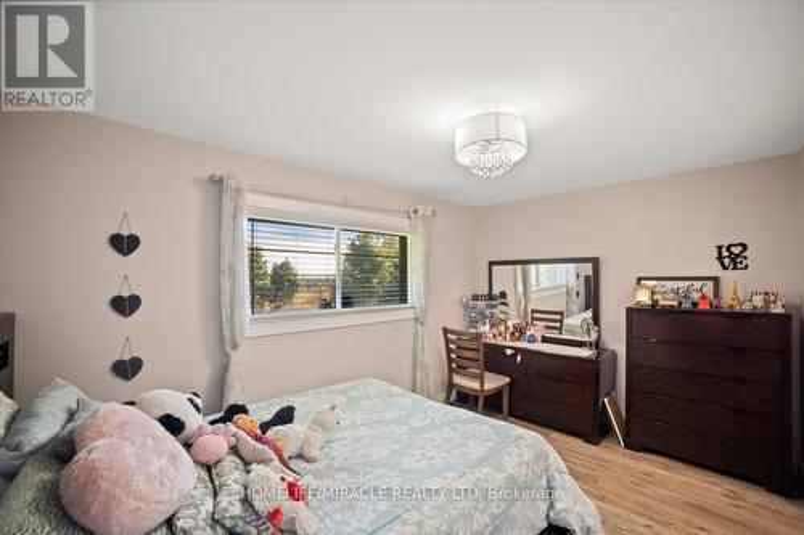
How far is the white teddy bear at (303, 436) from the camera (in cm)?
158.9
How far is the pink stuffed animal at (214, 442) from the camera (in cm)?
126.9
